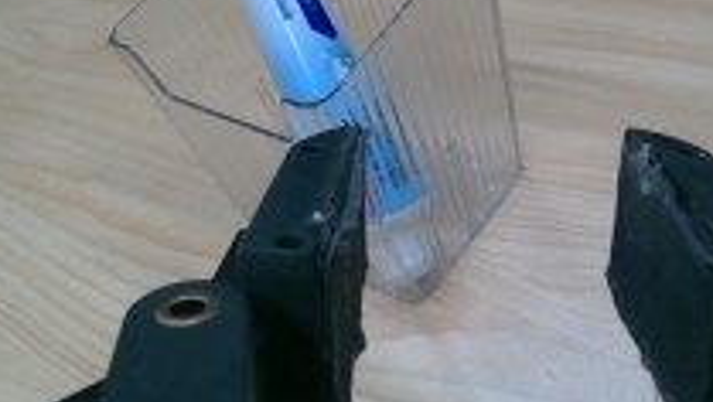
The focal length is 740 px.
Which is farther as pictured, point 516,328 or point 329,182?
point 516,328

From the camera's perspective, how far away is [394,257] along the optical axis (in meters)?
0.26

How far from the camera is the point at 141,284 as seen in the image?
0.33 meters

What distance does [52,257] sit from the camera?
0.37 meters

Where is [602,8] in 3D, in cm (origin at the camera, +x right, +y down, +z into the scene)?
(12.3, -9.6, 35.5)

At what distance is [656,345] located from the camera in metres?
0.09

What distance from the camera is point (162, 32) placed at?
10.83 inches

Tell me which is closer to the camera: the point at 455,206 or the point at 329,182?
the point at 329,182

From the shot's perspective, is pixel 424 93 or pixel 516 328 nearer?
pixel 424 93

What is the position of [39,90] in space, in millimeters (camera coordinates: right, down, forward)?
(-196, -70, 480)

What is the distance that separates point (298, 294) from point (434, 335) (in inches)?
7.71

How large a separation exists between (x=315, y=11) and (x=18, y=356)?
0.646ft

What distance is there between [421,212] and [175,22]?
0.380ft

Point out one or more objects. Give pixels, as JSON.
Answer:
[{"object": "clear ribbed plastic box", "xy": [394, 63]}]

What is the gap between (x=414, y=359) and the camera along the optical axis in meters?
0.26

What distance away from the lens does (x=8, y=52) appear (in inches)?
20.84

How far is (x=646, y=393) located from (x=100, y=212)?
26.7 centimetres

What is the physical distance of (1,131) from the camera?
46.1cm
